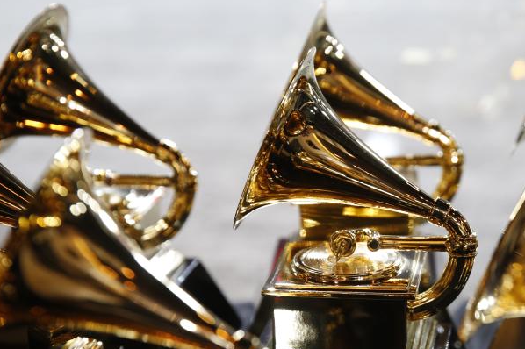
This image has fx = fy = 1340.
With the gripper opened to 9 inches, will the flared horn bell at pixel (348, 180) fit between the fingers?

Yes

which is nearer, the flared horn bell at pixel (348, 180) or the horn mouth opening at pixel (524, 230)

The horn mouth opening

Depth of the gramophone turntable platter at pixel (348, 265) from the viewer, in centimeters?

~86.3 centimeters

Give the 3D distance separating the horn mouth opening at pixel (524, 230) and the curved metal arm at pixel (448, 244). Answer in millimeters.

~171 millimeters

